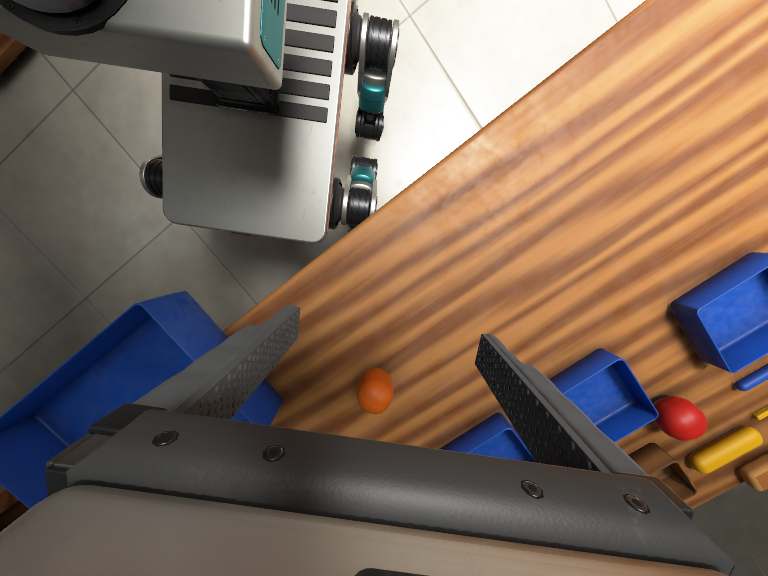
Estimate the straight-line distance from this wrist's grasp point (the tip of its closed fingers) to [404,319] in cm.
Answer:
32.0

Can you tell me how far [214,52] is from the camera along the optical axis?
0.263 m

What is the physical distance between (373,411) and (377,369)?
72 mm

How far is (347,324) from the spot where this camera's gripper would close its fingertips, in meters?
0.329

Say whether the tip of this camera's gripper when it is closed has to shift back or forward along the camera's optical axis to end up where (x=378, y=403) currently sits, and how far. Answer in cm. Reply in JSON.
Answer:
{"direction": "forward", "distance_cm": 25.6}

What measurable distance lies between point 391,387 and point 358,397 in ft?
0.188

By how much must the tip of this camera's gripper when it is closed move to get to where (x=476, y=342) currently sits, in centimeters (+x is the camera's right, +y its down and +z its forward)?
(16.7, 6.6, 32.4)

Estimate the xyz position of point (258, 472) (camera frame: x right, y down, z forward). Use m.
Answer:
(-0.026, 0.038, 0.059)

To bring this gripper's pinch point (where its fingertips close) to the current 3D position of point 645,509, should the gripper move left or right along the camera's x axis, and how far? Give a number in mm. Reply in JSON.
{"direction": "right", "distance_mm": 54}

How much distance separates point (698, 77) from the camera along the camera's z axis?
0.443m

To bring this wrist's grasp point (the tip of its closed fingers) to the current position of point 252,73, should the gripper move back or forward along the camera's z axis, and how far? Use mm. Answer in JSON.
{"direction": "forward", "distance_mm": 87}

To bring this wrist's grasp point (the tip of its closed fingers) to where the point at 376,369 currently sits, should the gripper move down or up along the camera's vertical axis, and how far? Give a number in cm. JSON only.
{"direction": "down", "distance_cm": 11.1}

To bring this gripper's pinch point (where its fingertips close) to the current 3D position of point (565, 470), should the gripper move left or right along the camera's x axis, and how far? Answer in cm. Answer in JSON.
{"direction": "right", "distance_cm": 4.2}

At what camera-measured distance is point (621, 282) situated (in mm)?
505

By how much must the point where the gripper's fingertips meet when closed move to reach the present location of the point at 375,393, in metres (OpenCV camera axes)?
(-0.017, 0.136, 0.257)

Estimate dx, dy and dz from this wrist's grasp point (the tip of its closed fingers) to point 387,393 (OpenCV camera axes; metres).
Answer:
(0.002, 0.139, 0.264)

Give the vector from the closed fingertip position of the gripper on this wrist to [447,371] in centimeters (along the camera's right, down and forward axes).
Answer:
(11.6, 12.3, 33.6)

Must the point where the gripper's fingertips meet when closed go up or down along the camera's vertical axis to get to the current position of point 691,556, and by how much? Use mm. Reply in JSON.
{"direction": "down", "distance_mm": 17}

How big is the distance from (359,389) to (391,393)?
5.4 centimetres

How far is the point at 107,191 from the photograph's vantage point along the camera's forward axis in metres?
1.199
